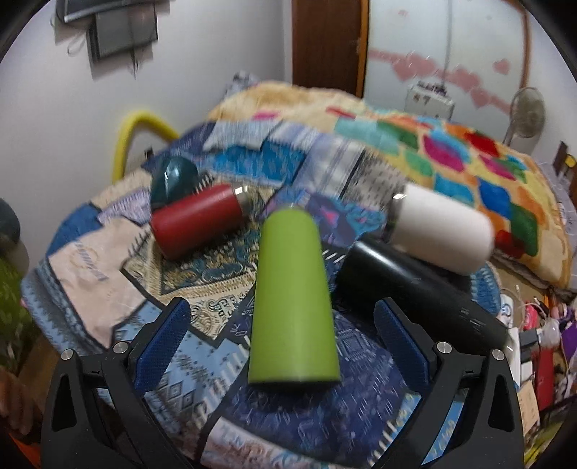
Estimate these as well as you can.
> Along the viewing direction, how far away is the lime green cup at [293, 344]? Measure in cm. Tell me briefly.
In this image, the depth of the lime green cup at [293, 344] is roughly 12.9 centimeters.
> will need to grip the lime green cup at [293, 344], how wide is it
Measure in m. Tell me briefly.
For the lime green cup at [293, 344], the width is 0.058 meters.
